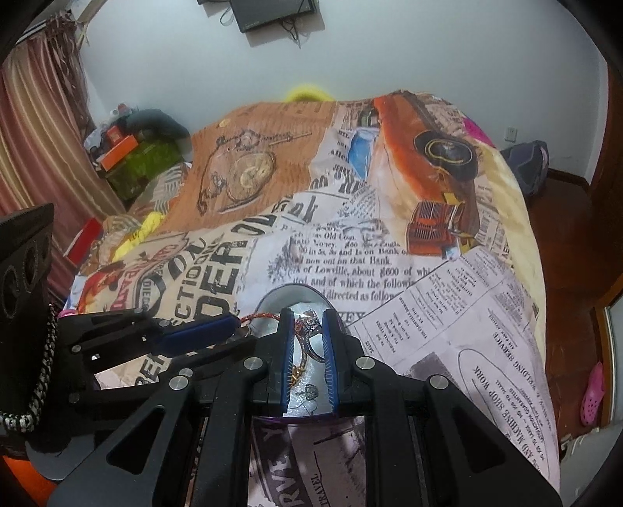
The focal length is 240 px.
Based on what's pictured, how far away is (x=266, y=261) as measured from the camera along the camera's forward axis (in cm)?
22.5

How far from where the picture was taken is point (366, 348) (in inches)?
6.18

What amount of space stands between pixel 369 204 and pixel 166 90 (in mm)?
1634

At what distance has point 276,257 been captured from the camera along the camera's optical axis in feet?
0.73

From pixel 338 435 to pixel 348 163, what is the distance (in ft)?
1.36

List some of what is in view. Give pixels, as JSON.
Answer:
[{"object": "stone-set ring", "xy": [310, 327]}]

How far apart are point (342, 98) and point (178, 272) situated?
120.1 cm

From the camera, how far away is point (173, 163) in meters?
1.45

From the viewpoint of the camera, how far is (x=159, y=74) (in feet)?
3.31

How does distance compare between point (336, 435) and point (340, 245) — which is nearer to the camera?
point (336, 435)

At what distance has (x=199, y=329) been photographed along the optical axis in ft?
0.42

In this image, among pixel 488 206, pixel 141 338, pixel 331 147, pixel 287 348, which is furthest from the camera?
pixel 331 147

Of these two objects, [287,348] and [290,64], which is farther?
[290,64]

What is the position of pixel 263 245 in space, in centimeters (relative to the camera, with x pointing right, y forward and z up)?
(-3.9, 23.5, 1.2)

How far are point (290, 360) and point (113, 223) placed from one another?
110.3cm

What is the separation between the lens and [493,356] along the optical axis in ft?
0.37

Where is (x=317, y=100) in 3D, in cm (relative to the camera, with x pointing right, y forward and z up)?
(7.7, 108.4, 83.8)

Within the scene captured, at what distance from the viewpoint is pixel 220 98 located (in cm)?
115.4
